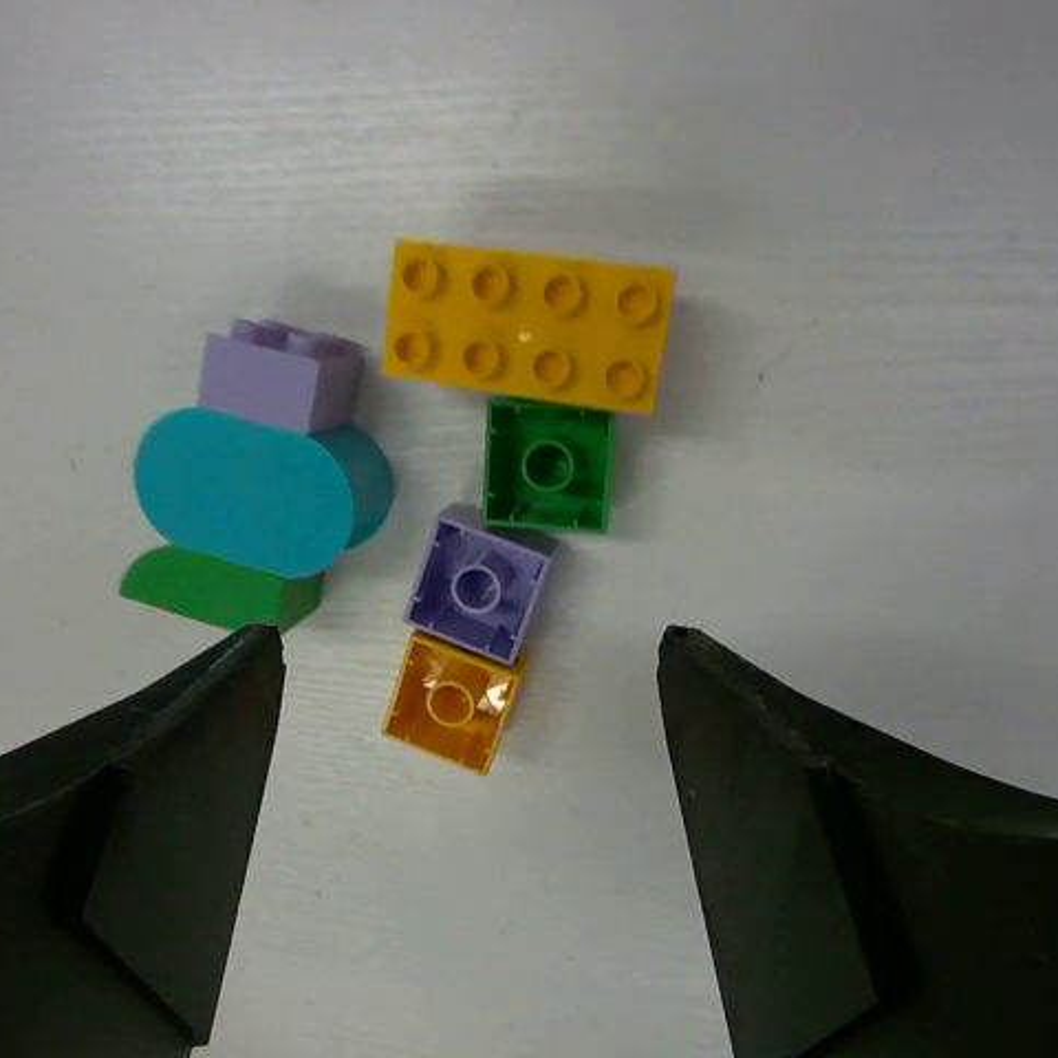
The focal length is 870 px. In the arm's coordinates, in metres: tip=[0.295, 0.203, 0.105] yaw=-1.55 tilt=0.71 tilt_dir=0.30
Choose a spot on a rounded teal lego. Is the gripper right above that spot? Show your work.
Rounded teal lego: pixel (236, 490)
Where the gripper would land: (541, 555)
Offset right in the picture ≈ -0.077 m
Offset up in the picture ≈ 0.017 m
Picture right, in the arm's axes = (cos(yaw), sin(yaw)) = (cos(-1.55), sin(-1.55)) = (0.021, -1.000)
Picture up, in the arm's axes = (-sin(yaw), cos(yaw)) = (1.000, 0.021)
Move = offset right * picture right + offset up * picture up = -0.077 * (0.021, -1.000) + 0.017 * (1.000, 0.021) = (0.015, 0.077) m
Goal = tip + move = (0.295, 0.203) + (0.015, 0.077) = (0.310, 0.280) m
Distance to move = sqrt(0.015^2 + 0.077^2) = 0.078 m
Lined up (within 0.02 m)? 0.078 >= 0.02, so no
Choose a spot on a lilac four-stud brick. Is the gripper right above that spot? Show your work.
Lilac four-stud brick: pixel (270, 373)
Where the gripper would land: (541, 555)
Offset right in the picture ≈ -0.066 m
Offset up in the picture ≈ 0.046 m
Picture right, in the arm's axes = (cos(yaw), sin(yaw)) = (cos(-1.55), sin(-1.55)) = (0.021, -1.000)
Picture up, in the arm's axes = (-sin(yaw), cos(yaw)) = (1.000, 0.021)
Move = offset right * picture right + offset up * picture up = -0.066 * (0.021, -1.000) + 0.046 * (1.000, 0.021) = (0.045, 0.067) m
Goal = tip + move = (0.295, 0.203) + (0.045, 0.067) = (0.340, 0.270) m
Distance to move = sqrt(0.045^2 + 0.067^2) = 0.081 m
Lined up (within 0.02 m)? 0.081 >= 0.02, so no
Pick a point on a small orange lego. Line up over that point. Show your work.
Small orange lego: pixel (452, 704)
Where the gripper would land: (541, 555)
Offset right in the picture ≈ -0.024 m
Offset up in the picture ≈ -0.044 m
Picture right, in the arm's axes = (cos(yaw), sin(yaw)) = (cos(-1.55), sin(-1.55)) = (0.021, -1.000)
Picture up, in the arm's axes = (-sin(yaw), cos(yaw)) = (1.000, 0.021)
Move = offset right * picture right + offset up * picture up = -0.024 * (0.021, -1.000) + (-0.044) * (1.000, 0.021) = (-0.045, 0.023) m
Goal = tip + move = (0.295, 0.203) + (-0.045, 0.023) = (0.250, 0.226) m
Distance to move = sqrt((-0.045)^2 + 0.023^2) = 0.051 m
Already lined up (within 0.02 m)? 0.051 >= 0.02, so no
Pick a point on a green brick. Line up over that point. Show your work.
Green brick: pixel (549, 452)
Where the gripper would land: (541, 555)
Offset right in the picture ≈ 0.002 m
Offset up in the picture ≈ 0.026 m
Picture right, in the arm's axes = (cos(yaw), sin(yaw)) = (cos(-1.55), sin(-1.55)) = (0.021, -1.000)
Picture up, in the arm's axes = (-sin(yaw), cos(yaw)) = (1.000, 0.021)
Move = offset right * picture right + offset up * picture up = 0.002 * (0.021, -1.000) + 0.026 * (1.000, 0.021) = (0.026, -0.001) m
Goal = tip + move = (0.295, 0.203) + (0.026, -0.001) = (0.321, 0.202) m
Distance to move = sqrt(0.026^2 + (-0.001)^2) = 0.026 m
Already lined up (within 0.02 m)? 0.026 >= 0.02, so no
